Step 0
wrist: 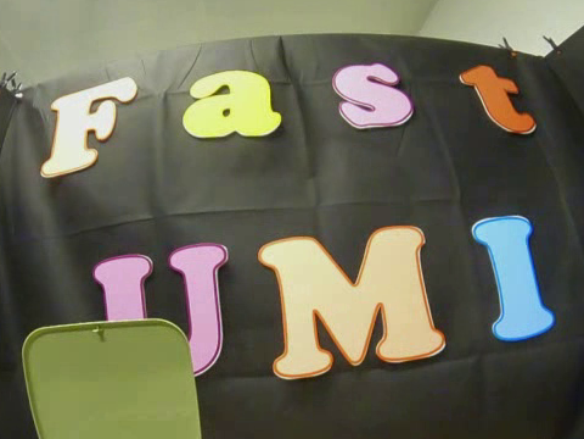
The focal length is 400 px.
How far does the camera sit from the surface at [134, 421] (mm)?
I'd estimate 318 millimeters.
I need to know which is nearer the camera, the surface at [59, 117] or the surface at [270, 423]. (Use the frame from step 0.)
The closer one is the surface at [270, 423].
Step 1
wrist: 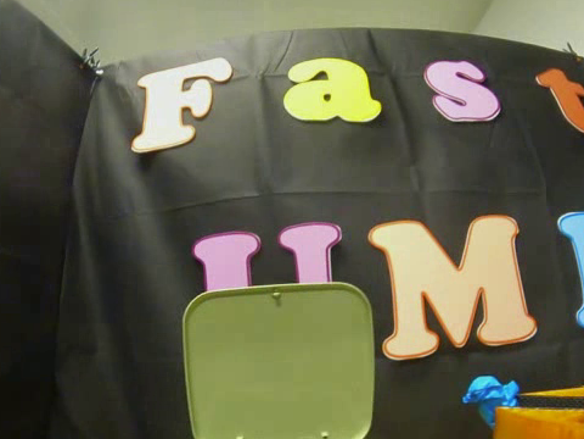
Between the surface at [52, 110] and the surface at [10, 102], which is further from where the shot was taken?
The farther one is the surface at [52, 110].
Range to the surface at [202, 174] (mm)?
Around 857 millimeters.
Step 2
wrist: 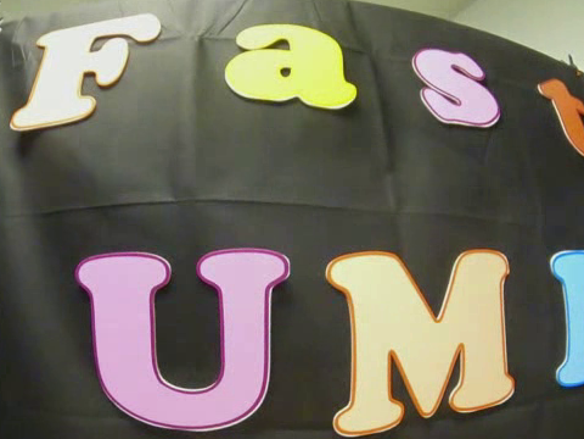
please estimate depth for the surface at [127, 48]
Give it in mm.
626 millimeters, roughly.
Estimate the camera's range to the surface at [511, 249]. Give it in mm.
Roughly 618 millimeters.
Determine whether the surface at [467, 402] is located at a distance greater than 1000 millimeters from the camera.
no
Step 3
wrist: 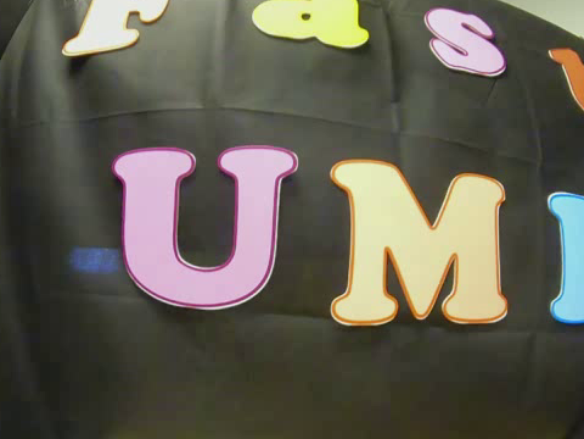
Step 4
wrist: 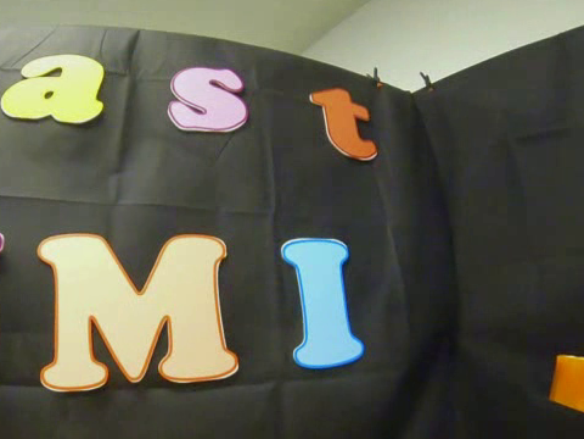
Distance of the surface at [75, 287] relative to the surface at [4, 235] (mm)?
About 170 millimeters.
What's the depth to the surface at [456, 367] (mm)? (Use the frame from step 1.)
The surface at [456, 367] sits about 679 millimeters away.
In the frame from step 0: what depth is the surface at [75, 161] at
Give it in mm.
About 841 millimeters.
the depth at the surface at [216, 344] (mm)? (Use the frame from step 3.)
Its depth is about 598 millimeters.
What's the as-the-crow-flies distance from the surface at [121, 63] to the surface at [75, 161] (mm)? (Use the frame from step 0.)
Best guess: 379 millimeters.
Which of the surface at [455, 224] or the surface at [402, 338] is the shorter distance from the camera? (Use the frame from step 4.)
Should be the surface at [402, 338].
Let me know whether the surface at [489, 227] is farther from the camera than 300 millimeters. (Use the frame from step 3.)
yes
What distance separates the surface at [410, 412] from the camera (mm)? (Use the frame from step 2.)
Maybe 512 millimeters.
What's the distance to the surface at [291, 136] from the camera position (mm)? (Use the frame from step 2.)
The depth is 612 millimeters.
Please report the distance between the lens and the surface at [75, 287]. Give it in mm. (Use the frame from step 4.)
I'd say 558 millimeters.
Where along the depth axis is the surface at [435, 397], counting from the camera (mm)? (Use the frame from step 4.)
Approximately 774 millimeters.
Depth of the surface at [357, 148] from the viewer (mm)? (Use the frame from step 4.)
I'd estimate 979 millimeters.
